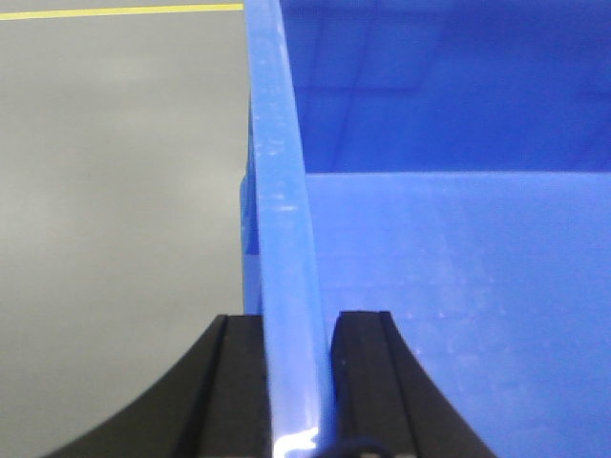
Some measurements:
* **the point at (425, 110) camera depth:** 12.1 inches
* **the blue bin at (459, 286) distance from viewpoint:** 12.6 inches
* **the point at (261, 289) → the blue bin at (459, 286) length:** 9.3 inches
* **camera range to the point at (261, 289):** 4.8 inches
* **farther of the point at (522, 209) and the point at (322, 288):** the point at (522, 209)
* **measured depth of the point at (490, 381):** 11.3 inches
